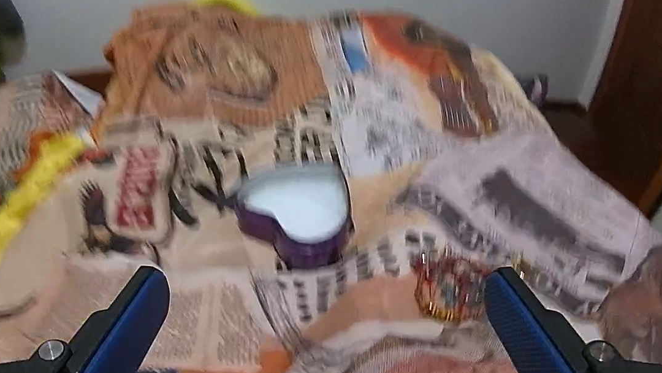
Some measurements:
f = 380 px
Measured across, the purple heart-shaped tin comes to 9.3cm.
